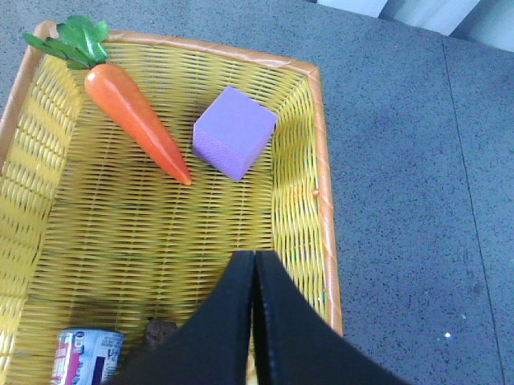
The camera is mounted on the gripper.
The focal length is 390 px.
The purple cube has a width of 6.7 centimeters.
